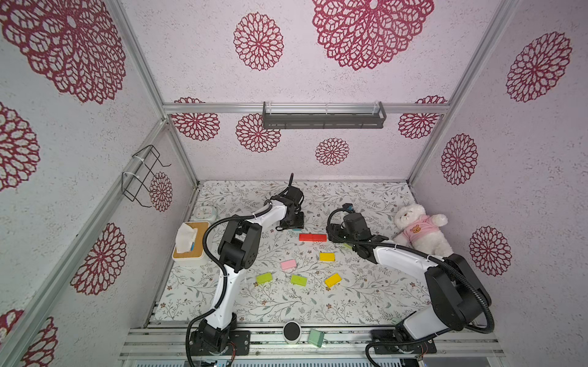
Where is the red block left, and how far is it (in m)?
(306, 237), 1.009 m
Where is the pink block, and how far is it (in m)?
(291, 263), 0.933 m
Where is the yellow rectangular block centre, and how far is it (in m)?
(323, 256), 0.965 m
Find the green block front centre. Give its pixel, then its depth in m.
(295, 279), 0.894 m
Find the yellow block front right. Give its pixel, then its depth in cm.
(333, 279), 89.2 cm
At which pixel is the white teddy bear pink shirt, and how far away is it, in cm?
(420, 231), 92.9 cm
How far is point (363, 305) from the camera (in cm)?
83.7
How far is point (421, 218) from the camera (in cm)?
94.8
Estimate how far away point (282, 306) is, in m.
0.83
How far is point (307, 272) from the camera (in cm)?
91.7
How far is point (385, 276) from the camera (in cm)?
90.6
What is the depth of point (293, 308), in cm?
83.2
